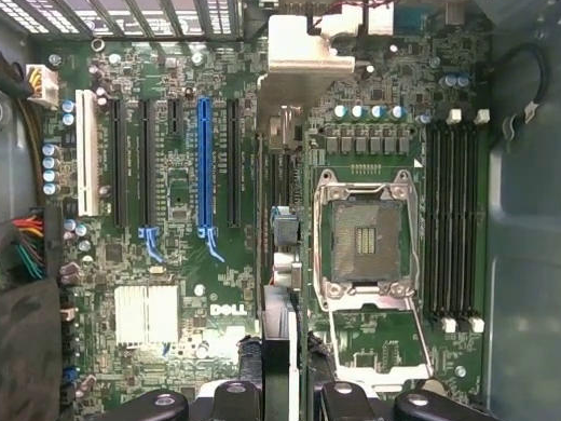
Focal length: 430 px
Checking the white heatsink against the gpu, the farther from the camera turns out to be the white heatsink.
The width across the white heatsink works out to 1.8 inches.
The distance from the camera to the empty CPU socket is 12.1 inches.
